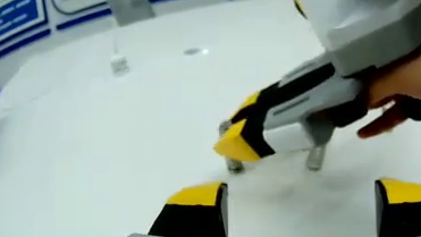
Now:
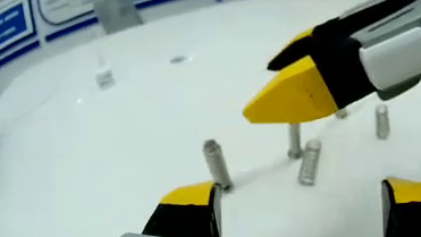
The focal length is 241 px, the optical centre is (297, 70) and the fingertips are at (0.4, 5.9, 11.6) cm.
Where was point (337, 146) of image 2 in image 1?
[340, 141]
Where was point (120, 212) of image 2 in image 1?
[125, 202]
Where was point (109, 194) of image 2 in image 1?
[116, 180]
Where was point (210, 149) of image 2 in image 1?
[223, 130]
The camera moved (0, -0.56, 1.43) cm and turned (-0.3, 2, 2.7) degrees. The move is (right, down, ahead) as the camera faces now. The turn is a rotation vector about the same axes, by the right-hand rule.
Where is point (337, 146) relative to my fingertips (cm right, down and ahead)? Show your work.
In image 1: (340, 141)
Lens distortion: small
Corrected for the turn = (340, 141) rotated by (0.3, -2, -2.7) degrees = (335, 137)
Shift in y = 137 - 146 = -9 px, too small to triangulate
Estimated depth ≈ 25.1 cm
Right of the camera ≈ 4.4 cm
Down from the camera ≈ 8.4 cm
From the fingertips = (right, down, depth) - fingertips = (4.4, 8.4, 25.1) - (0.4, 5.9, 11.6) = (4.0, 2.5, 13.5) cm
Is that point where the fingertips would close? no
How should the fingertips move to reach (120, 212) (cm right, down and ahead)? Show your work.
In image 1: (125, 202)
Lens distortion: too large to triangulate
Estimated depth ≈ 15.5 cm
Right of the camera ≈ -17.1 cm
Down from the camera ≈ 13.8 cm
From the fingertips = (right, down, depth) - fingertips = (-17.1, 13.8, 15.5) - (0.4, 5.9, 11.6) = (-17.5, 7.9, 3.9) cm
Is that point where the fingertips would close? no
